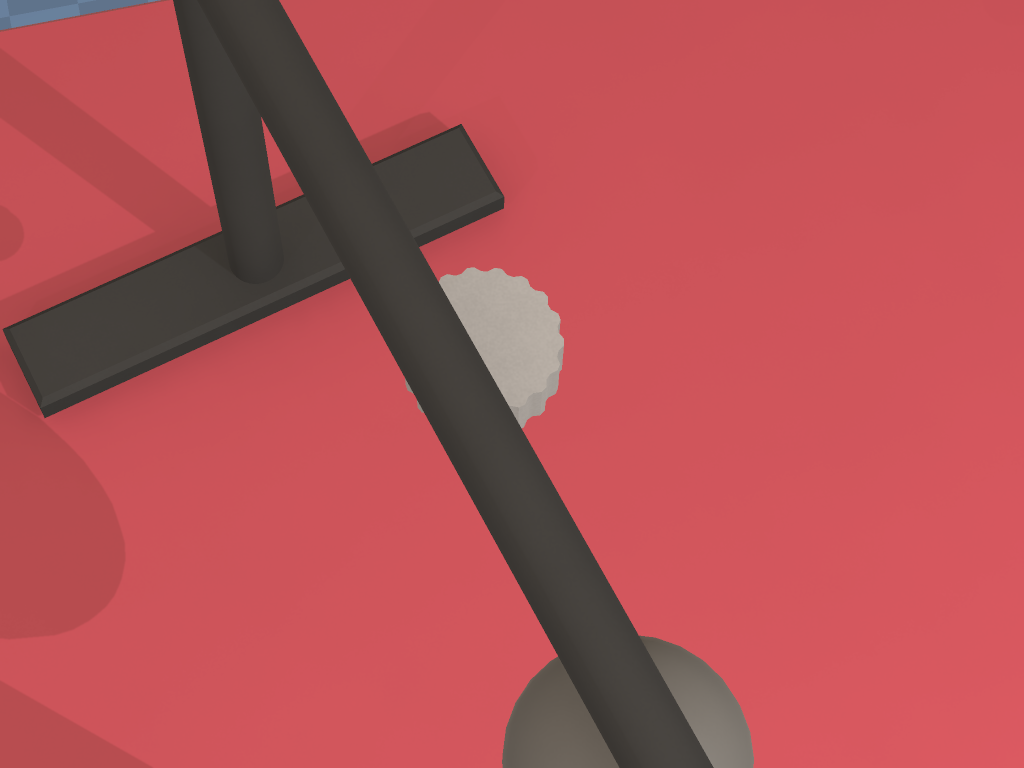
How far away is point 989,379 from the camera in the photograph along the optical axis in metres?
0.740

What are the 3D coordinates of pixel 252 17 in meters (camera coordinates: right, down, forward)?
(-0.061, -0.085, 0.549)

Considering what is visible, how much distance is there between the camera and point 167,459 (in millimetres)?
725

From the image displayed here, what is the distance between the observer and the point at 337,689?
69.6 centimetres

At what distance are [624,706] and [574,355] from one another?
267 millimetres

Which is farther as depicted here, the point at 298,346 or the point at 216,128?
the point at 298,346

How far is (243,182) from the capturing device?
67.6 centimetres

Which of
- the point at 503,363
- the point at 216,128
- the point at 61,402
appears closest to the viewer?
the point at 503,363

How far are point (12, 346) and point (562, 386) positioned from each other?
171 millimetres

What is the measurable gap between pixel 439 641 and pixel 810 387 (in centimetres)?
14.2

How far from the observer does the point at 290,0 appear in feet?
2.597

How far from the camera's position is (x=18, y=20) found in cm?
173.7

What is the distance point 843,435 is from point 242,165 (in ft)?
0.675

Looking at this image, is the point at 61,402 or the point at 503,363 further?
the point at 61,402

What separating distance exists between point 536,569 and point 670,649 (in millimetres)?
46

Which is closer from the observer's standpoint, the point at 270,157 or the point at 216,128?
the point at 216,128

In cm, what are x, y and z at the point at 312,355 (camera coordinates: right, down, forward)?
(-6.3, -0.9, 73.9)

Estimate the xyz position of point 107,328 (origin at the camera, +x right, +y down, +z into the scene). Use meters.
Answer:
(-0.125, -0.017, 0.729)

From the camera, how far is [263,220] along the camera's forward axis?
701 millimetres

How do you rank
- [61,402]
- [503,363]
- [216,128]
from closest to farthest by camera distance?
[503,363] < [216,128] < [61,402]

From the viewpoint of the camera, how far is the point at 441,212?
0.747m

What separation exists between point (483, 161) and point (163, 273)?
108 millimetres

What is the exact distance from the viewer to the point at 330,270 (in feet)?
2.424
